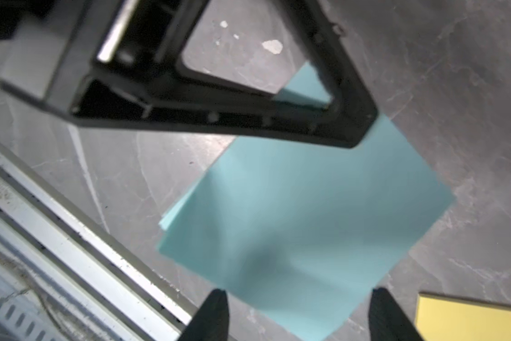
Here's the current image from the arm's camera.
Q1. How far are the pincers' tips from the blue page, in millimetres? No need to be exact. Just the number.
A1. 24

